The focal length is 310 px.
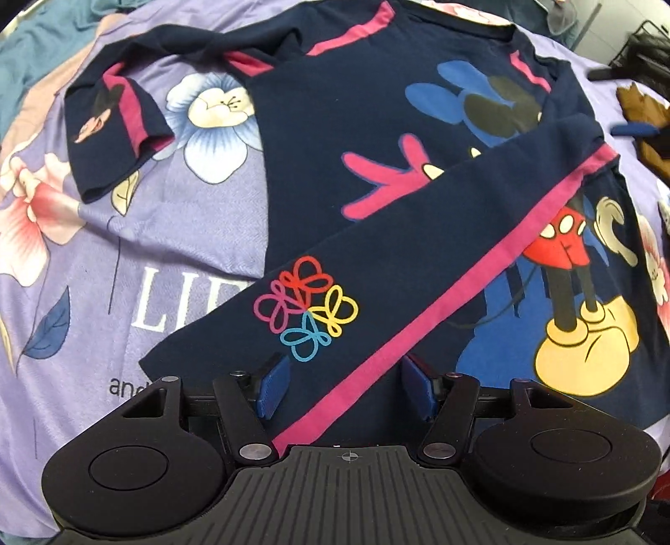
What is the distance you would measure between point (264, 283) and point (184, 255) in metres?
0.054

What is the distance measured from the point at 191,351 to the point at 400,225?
0.141 m

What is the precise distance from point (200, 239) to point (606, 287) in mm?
312

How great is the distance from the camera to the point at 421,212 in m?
0.189

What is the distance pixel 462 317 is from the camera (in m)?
0.176

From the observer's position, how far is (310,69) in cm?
22.2

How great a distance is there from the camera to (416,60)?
24.7cm

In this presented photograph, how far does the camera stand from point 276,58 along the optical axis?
218mm

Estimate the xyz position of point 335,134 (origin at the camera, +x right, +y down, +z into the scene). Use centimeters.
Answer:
(-0.7, -11.0, 20.6)

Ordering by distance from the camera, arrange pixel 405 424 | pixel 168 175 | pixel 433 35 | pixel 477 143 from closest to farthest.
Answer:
1. pixel 405 424
2. pixel 168 175
3. pixel 477 143
4. pixel 433 35

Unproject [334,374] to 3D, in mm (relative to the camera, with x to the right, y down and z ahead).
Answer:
(-5, 45, 158)

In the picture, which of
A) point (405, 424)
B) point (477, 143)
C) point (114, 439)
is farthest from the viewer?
point (477, 143)

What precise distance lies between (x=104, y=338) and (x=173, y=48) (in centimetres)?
28.4

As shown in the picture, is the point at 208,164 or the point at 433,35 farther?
the point at 433,35

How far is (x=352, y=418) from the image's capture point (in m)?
0.154

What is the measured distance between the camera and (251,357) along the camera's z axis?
6.11 inches

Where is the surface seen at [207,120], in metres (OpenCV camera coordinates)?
(-0.107, -0.130, 0.202)

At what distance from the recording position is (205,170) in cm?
18.8

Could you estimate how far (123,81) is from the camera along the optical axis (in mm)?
188

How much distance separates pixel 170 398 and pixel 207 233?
120 millimetres

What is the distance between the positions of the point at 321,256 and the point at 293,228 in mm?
26

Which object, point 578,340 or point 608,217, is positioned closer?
point 578,340

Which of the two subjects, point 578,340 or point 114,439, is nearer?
point 114,439
